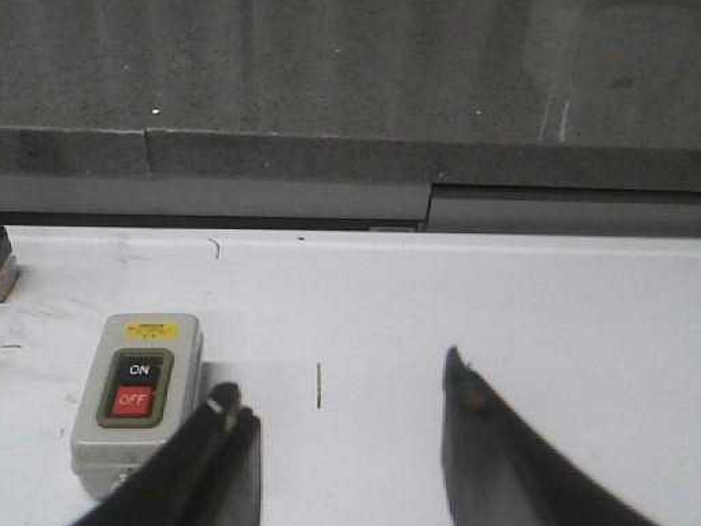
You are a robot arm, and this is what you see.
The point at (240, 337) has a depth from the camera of forty-seven centimetres.
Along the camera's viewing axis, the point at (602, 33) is seventy centimetres out.
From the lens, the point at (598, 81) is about sixty-one centimetres away.
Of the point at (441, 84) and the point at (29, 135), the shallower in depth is the point at (29, 135).
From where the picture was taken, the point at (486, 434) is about nine centimetres away.
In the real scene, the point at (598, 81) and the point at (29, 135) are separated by forty-seven centimetres, point to point.
